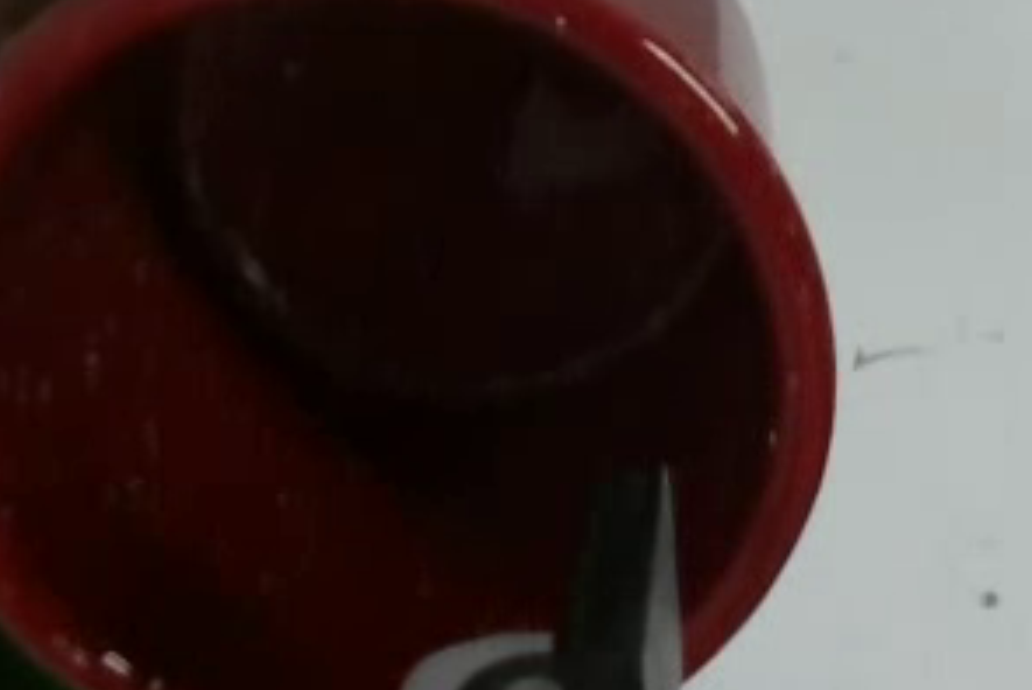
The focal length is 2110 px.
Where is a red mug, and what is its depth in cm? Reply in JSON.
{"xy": [365, 225], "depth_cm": 30.8}
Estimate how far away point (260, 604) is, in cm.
27.0
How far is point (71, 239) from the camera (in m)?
0.264
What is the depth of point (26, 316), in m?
0.249
